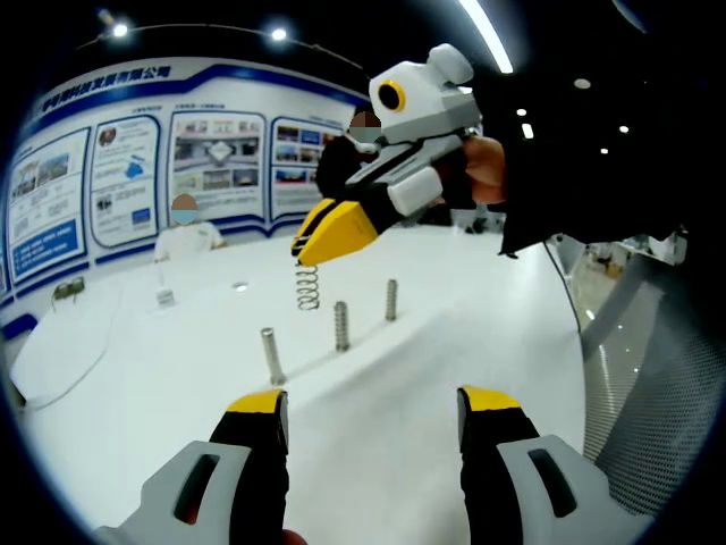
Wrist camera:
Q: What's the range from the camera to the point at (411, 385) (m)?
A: 0.211 meters
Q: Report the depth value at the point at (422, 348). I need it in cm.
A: 27.3 centimeters
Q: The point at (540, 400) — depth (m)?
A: 0.167 meters
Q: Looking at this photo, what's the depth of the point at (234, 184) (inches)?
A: 72.5 inches
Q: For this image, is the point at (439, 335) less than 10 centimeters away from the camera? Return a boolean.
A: false
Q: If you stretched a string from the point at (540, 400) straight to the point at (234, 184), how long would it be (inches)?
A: 94.2 inches
